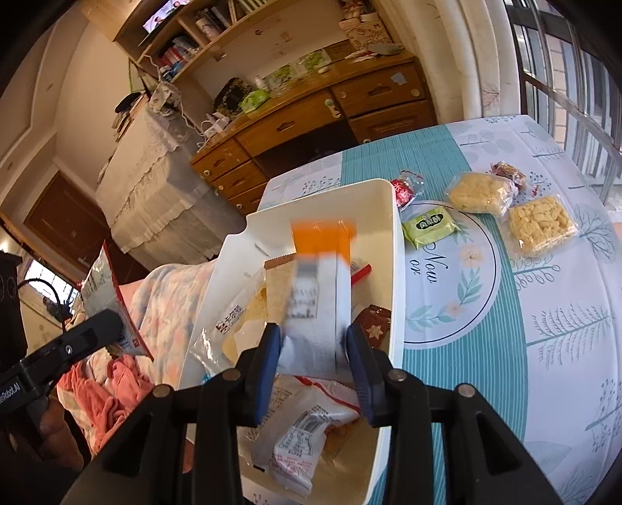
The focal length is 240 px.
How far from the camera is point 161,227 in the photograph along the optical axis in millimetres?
1423

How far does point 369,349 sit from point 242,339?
17.9cm

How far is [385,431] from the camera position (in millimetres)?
124

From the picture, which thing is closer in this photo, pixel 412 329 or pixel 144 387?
pixel 412 329

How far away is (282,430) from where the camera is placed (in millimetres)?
141

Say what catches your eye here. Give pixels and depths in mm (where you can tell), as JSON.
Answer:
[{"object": "tall orange-and-white packet", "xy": [321, 288], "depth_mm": 129}, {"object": "green wrapped sweet", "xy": [430, 225], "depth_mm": 259}, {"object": "leaf-patterned desk", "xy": [544, 350]}]

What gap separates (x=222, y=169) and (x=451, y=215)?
1.139 m

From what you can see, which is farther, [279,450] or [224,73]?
[224,73]

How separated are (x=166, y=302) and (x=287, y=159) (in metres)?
0.980

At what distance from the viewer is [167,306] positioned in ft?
2.530

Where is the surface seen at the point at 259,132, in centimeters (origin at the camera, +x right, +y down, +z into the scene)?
(-22.6, -58.6, 89.3)

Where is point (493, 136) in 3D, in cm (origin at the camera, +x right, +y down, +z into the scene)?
(32.4, -23.5, 28.1)

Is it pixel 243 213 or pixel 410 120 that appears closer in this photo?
pixel 410 120

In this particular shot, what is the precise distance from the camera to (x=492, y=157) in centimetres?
26.6

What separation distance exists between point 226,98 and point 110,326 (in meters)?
1.393

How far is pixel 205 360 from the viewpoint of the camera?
0.242 meters

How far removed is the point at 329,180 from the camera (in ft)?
1.416

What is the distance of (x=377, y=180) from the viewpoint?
238 millimetres
